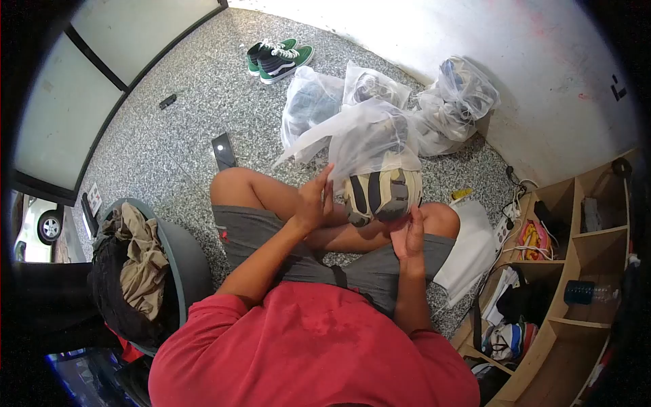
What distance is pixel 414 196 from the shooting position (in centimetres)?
36.8

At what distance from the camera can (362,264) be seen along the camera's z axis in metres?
0.565

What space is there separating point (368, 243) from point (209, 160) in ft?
2.154

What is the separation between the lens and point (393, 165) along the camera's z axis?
36.0cm

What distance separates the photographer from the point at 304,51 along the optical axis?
0.743 metres

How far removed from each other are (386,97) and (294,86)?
0.341m

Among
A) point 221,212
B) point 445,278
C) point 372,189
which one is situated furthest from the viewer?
point 445,278

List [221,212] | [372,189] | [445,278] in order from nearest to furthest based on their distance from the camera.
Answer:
[372,189] < [221,212] < [445,278]

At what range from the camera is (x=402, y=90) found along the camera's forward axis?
705 mm

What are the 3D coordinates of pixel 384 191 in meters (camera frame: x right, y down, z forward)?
(0.101, -0.025, 0.372)

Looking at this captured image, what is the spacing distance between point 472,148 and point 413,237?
2.372 feet

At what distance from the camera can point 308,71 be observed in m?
0.707

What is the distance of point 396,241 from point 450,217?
189mm

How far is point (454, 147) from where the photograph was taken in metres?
0.748

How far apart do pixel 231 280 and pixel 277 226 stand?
7.18 inches

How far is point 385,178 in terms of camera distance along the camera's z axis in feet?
1.218

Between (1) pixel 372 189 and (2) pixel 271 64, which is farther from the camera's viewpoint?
(2) pixel 271 64

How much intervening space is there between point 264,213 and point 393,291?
38.2cm

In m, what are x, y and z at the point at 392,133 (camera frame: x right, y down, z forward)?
(0.119, -0.137, 0.364)

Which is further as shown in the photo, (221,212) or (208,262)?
(208,262)

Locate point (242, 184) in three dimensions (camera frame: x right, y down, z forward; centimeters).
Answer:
(-21.7, -5.3, 48.8)

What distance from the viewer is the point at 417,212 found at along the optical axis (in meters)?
0.370

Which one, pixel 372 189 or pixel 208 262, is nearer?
pixel 372 189
